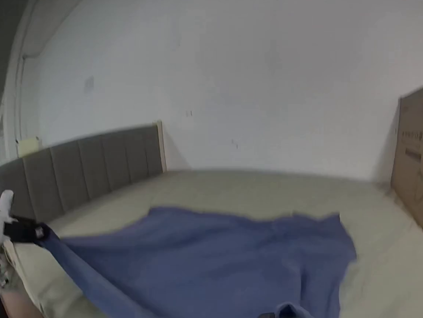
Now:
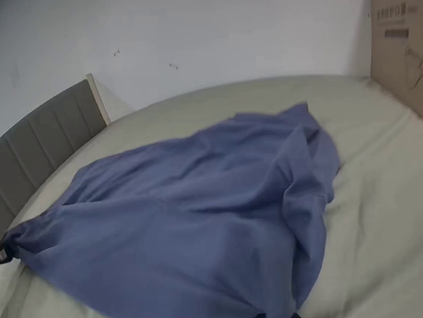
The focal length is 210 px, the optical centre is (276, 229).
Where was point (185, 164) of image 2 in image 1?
[257, 240]
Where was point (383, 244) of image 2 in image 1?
[371, 306]
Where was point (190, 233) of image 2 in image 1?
[268, 284]
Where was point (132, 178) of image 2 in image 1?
[214, 237]
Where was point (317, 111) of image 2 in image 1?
[345, 218]
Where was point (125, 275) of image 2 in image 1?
[221, 299]
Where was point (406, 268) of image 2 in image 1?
out of view
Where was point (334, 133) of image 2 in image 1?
[354, 235]
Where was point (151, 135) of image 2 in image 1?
[218, 204]
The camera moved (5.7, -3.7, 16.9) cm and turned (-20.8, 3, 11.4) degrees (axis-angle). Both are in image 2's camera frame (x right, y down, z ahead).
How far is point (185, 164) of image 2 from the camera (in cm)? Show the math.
Same point in image 1: (257, 240)
Lens distortion: too large to triangulate
Estimated depth ≈ 28.4 cm
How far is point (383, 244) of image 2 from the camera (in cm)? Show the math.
Same point in image 1: (371, 306)
Lens distortion: too large to triangulate
Estimated depth ≈ 17.4 cm
